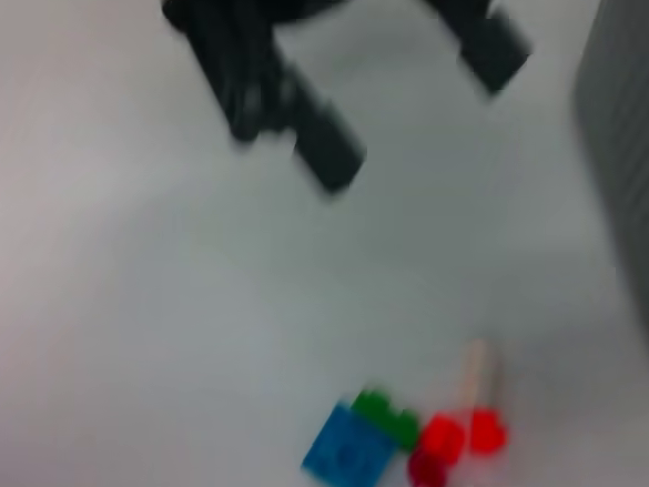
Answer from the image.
[request] How far apart, point to point, are the surface at <122, 310> and the surface at <333, 80>, in inches?
[reply] about 6.7 in
[request] Which is nearer to us in this shot, the surface at <576, 381> or the surface at <333, 80>?
[reply] the surface at <576, 381>
[request] For my depth test, please say which of the surface at <409, 83> and the surface at <60, 399> is the farther object.
[reply] the surface at <409, 83>
